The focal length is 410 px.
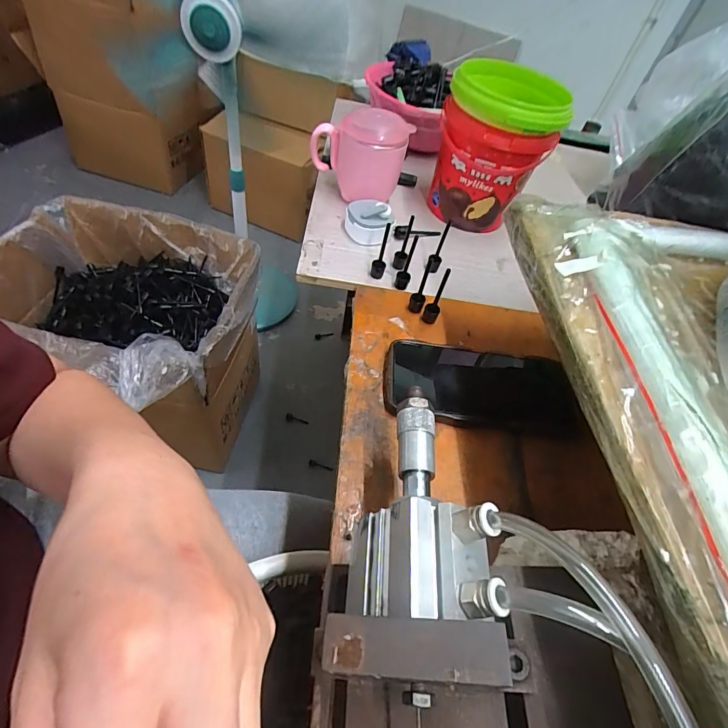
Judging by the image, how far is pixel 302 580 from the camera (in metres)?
0.428

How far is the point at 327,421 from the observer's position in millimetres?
1124

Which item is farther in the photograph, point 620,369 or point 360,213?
point 360,213

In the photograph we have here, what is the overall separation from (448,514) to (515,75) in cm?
53.2

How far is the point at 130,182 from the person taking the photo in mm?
1702

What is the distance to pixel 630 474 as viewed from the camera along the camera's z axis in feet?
0.592

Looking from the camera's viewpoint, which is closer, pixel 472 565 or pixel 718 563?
pixel 718 563

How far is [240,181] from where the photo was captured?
1.076 m

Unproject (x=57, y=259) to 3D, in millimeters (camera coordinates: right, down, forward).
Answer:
(-652, -223, 878)

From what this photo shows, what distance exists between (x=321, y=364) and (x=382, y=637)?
43.31 inches

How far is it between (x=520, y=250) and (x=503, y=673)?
254 mm

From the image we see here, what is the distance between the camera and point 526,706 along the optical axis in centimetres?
19.3

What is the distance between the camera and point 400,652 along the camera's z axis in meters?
0.156

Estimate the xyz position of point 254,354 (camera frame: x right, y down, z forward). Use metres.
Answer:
(-0.273, -0.023, 1.025)

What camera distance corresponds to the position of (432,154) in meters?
0.627

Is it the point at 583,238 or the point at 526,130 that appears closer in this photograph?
the point at 583,238

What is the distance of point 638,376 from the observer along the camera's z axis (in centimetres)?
20.3

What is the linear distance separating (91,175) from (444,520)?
83.66 inches

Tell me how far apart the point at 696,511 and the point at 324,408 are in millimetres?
1025

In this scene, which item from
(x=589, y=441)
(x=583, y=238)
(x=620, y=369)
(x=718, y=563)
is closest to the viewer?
(x=718, y=563)

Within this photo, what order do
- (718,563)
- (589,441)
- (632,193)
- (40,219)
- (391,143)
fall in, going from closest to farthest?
(718,563), (589,441), (632,193), (391,143), (40,219)

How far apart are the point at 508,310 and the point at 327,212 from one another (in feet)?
0.804

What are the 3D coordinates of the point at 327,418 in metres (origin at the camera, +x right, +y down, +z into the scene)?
(-0.100, 0.150, 1.132)
